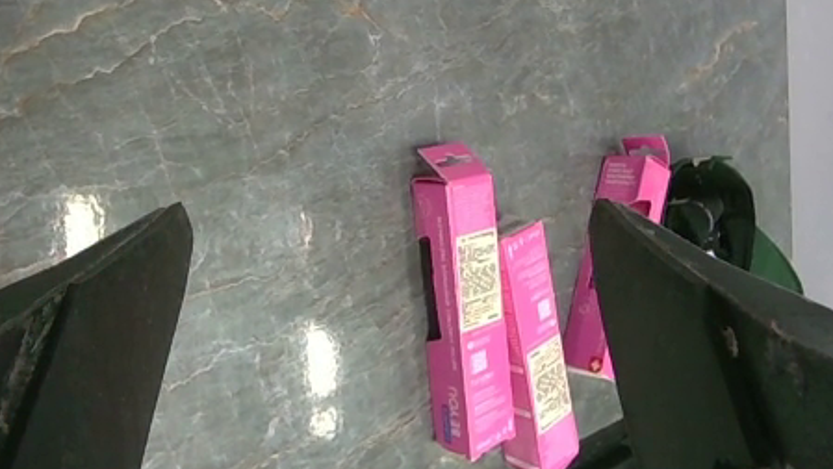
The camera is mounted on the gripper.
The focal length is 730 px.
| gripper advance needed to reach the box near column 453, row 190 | 0.148 meters |
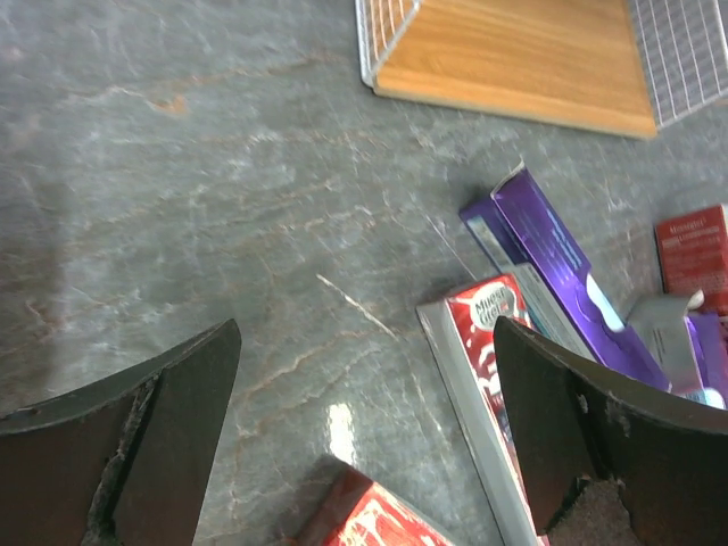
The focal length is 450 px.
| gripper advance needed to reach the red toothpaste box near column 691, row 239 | 0.183 meters |
